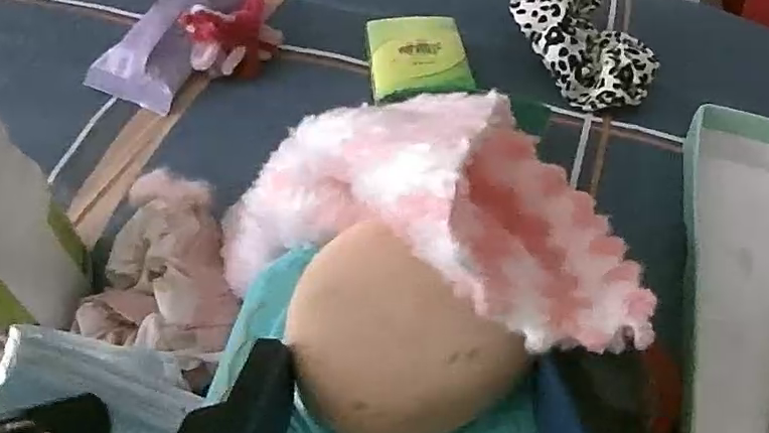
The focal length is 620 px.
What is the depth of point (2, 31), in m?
0.346
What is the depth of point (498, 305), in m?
0.102
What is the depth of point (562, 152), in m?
0.285
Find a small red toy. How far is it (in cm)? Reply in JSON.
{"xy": [235, 43], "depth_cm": 30.3}
